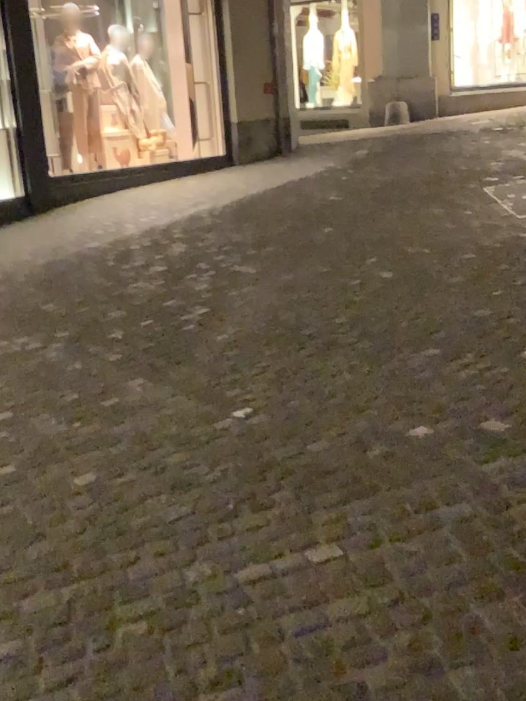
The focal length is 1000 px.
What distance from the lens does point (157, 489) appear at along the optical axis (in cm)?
350

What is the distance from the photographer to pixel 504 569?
263 centimetres

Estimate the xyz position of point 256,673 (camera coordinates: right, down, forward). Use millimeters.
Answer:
(-17, 746, 2365)

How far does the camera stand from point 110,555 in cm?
308

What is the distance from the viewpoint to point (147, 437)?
4001mm

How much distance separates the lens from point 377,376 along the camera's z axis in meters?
4.18

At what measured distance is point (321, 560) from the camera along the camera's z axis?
2837 mm

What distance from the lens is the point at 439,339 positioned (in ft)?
14.7

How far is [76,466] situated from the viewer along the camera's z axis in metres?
3.82

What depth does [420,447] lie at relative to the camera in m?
3.46
